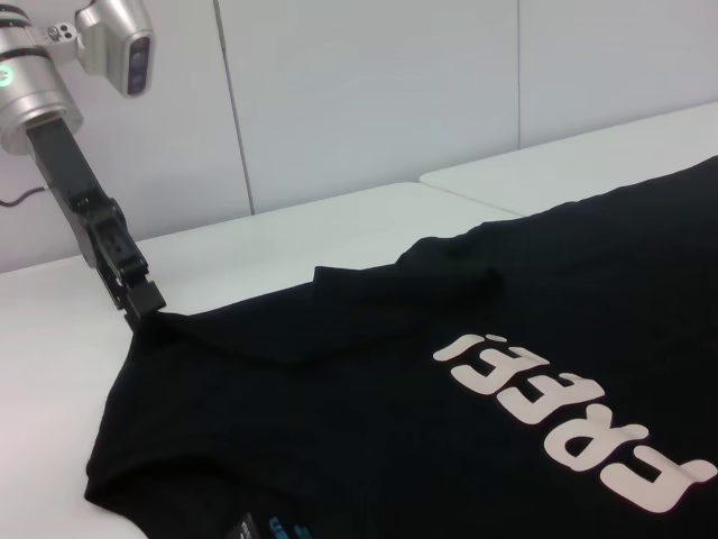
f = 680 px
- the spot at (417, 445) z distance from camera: 35 cm
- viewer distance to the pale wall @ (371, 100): 81 cm
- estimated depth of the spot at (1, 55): 46 cm
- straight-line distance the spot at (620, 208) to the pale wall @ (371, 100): 32 cm
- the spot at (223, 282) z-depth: 59 cm
